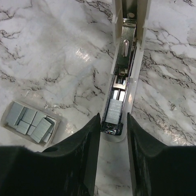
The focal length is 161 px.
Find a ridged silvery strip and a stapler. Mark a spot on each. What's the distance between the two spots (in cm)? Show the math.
Ridged silvery strip: at (116, 109), depth ≈ 14.8 cm
Stapler: at (127, 61), depth ≈ 14.0 cm
Gap across the image ≈ 4.3 cm
Depth gap = 14.8 - 14.0 = 0.8 cm
Distance = √(gap across the image² + depth gap²) = √(4.3² + 0.8²) = 4.4 cm
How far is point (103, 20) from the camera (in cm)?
18.6
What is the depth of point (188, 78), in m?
0.169
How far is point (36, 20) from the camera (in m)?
0.194
